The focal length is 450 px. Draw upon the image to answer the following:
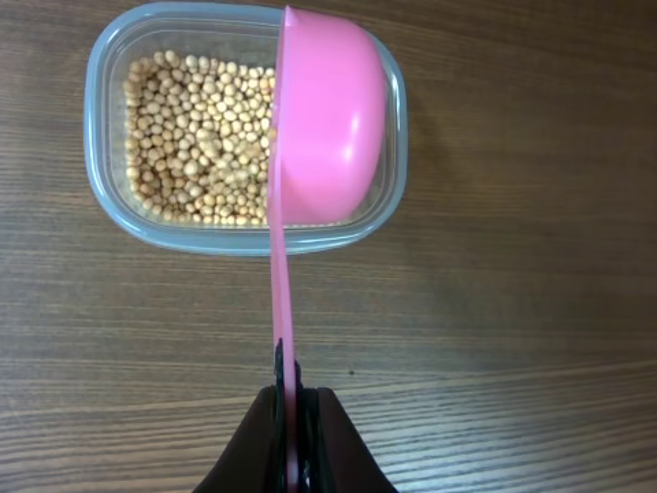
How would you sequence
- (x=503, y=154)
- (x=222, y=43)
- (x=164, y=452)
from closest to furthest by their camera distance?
1. (x=222, y=43)
2. (x=164, y=452)
3. (x=503, y=154)

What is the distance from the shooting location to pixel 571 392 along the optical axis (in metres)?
0.375

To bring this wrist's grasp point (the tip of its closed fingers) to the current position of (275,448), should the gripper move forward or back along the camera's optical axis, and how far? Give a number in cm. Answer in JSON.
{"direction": "back", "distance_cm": 2.6}

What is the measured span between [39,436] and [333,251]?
8.49 inches

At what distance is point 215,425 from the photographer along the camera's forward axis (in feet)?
0.939

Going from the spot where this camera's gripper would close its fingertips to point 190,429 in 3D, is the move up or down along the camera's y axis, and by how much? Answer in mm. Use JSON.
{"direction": "down", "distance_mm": 84}

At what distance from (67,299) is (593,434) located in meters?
0.417

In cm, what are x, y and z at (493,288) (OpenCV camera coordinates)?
(12.6, 3.2, 34.9)

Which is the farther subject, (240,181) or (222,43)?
(240,181)

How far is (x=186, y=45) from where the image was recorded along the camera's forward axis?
0.223 metres

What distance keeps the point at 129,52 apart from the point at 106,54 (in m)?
0.012

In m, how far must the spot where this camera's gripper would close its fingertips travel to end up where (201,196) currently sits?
0.182

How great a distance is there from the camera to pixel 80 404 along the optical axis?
260 millimetres

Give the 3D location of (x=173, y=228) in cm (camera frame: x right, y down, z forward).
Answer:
(-7.4, -0.9, 20.6)

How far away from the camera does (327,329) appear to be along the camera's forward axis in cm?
30.8

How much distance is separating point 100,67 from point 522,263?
0.317 metres

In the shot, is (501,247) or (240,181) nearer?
(240,181)

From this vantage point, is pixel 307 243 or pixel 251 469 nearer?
pixel 251 469

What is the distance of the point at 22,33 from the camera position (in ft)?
0.806

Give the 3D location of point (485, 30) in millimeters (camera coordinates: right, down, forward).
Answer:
(118, -163, 342)

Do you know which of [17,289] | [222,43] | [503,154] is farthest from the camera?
[503,154]

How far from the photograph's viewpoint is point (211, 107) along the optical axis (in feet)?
0.819

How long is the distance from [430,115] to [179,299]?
21.9 cm

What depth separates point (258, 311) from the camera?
293 millimetres

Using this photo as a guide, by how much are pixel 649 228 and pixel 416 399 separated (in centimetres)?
25.4

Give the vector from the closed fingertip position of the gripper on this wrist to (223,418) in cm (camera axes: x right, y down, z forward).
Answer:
(-6.2, 7.8, 19.3)

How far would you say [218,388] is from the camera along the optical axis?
0.938ft
